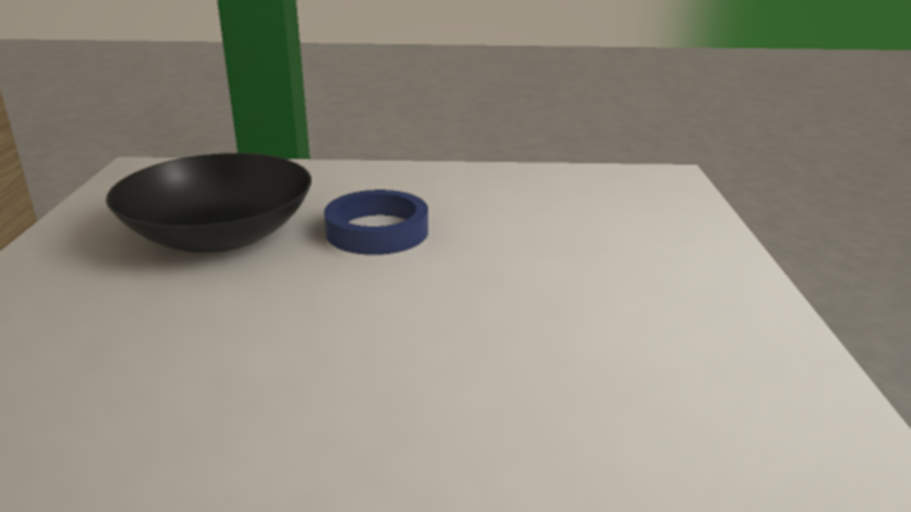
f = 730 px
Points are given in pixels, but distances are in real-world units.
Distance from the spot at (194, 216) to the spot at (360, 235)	18.8 centimetres
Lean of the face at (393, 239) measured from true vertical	0°
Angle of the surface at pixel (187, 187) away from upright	42°
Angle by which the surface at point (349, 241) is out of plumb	0°
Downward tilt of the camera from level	27°
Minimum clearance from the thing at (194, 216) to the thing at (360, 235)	2.1 centimetres
